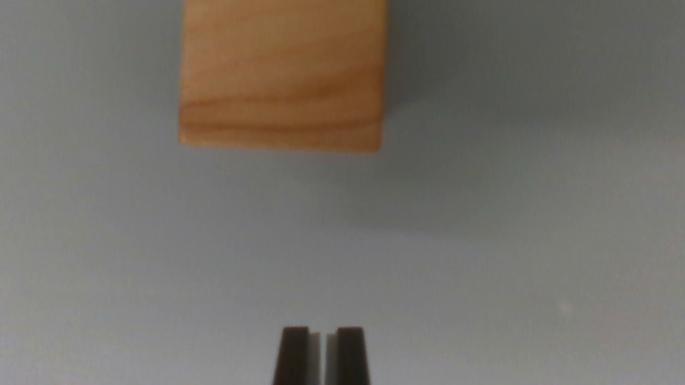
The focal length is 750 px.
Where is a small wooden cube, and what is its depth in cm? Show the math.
Position in the image: (283, 60)
Endpoints: (183, 44), (385, 53)
Span in the image = √((385 − 183)² + (53 − 44)²) = 202 px
True span ≈ 4.3 cm
Depth = focal length × true span / span in the image = 750 × 4.3 / 202 = 16.0 cm
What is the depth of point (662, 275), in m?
0.208
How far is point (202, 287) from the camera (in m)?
0.206
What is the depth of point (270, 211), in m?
0.206
